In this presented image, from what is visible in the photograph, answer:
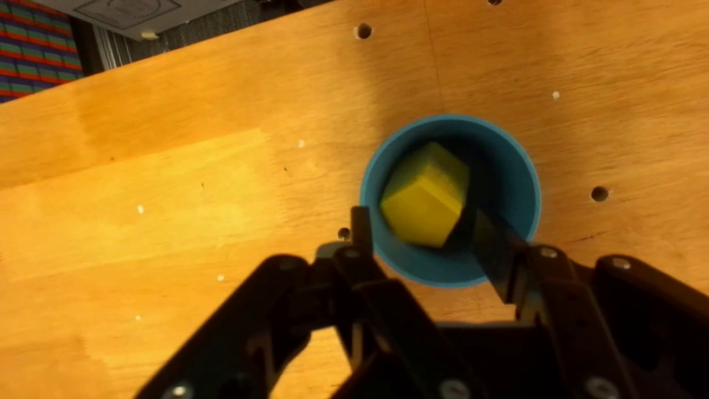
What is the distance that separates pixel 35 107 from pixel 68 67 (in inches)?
35.94

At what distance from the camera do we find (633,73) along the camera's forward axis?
24.4cm

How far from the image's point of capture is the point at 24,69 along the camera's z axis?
94.5 centimetres

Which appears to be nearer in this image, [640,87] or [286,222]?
[640,87]

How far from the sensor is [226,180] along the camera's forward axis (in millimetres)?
314

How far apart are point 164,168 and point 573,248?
0.304 m

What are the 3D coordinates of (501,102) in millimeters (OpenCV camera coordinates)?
(94, -63, 262)

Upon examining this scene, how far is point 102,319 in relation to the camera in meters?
0.356

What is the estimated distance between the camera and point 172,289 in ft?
1.106

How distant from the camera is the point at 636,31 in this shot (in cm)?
24.2

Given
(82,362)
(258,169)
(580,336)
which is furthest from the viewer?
(82,362)

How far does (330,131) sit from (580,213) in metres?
0.174

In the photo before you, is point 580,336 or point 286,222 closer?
point 580,336

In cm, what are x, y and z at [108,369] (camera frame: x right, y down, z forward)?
(-21.9, 15.0, 36.1)

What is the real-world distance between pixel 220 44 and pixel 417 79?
0.484 feet

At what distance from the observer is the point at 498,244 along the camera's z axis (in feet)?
0.478

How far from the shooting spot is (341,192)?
0.967ft
